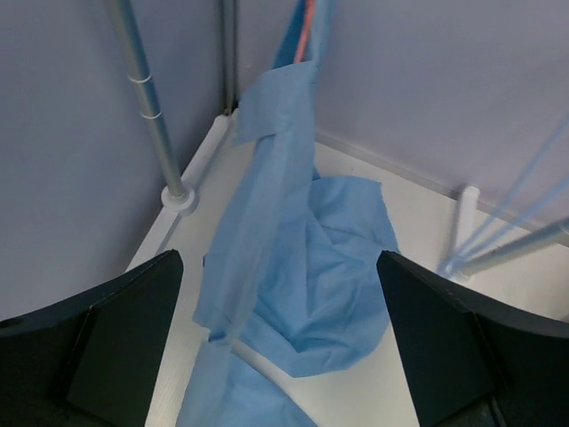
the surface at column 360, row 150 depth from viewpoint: 71 cm
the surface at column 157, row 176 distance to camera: 58 cm
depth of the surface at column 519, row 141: 55 cm
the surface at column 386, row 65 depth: 52 cm
